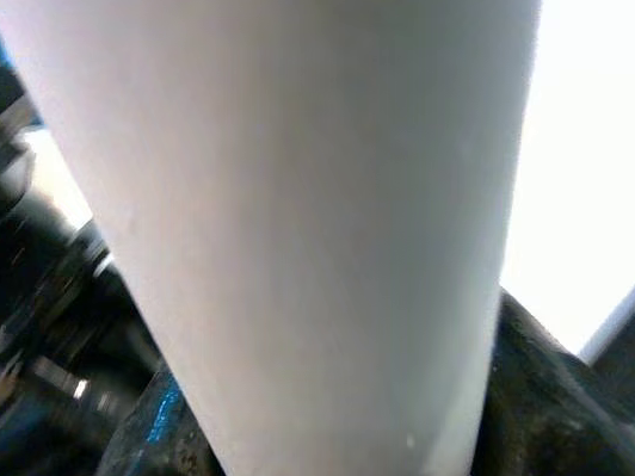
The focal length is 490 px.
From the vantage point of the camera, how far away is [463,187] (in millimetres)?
59

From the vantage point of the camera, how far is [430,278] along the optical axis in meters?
0.063

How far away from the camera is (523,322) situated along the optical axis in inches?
2.65

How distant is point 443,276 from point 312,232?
0.018 m

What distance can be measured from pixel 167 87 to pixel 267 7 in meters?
0.014

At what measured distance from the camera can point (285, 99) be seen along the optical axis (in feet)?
0.172

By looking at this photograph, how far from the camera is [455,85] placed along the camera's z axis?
5.5 centimetres

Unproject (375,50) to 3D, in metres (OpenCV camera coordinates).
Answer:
(0.006, -0.020, 0.052)

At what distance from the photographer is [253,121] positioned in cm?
5.3

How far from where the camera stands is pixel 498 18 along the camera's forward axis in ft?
0.168

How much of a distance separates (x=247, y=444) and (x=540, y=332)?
1.65 inches

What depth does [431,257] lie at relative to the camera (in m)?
0.062

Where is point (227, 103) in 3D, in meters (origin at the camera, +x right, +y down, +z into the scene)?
(-0.010, -0.015, 0.053)

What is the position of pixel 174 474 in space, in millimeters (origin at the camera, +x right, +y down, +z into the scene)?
(-17, 28, 56)

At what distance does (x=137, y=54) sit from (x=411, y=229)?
0.037 metres

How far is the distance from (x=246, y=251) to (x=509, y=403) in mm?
38

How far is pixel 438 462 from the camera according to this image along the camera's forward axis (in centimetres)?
6.1
